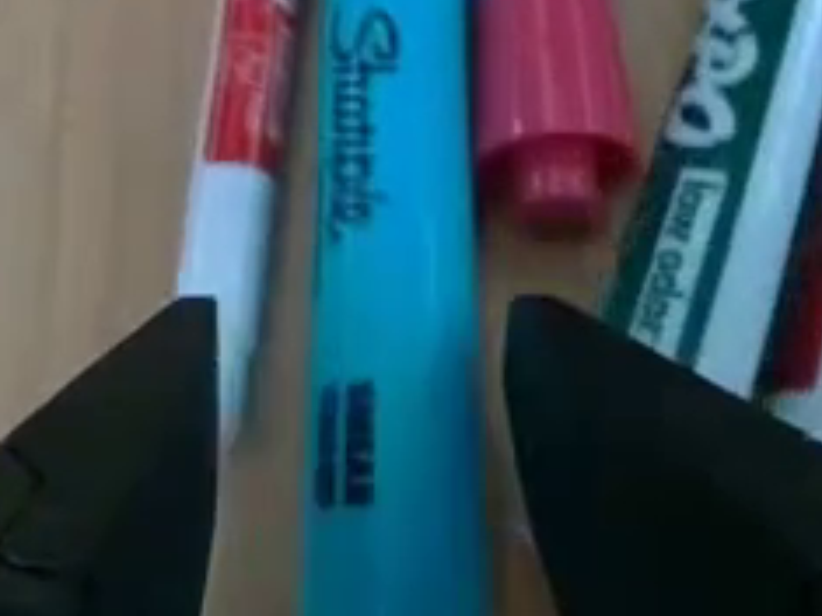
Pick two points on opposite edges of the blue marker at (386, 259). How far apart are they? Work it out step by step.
Real size ≈ 1.6 cm
Opposite edges: (316, 259), (473, 259)
Size in the image = 473 - 316 = 157 px
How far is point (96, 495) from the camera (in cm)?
6.7
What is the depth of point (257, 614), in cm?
11.6
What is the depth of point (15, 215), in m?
0.138
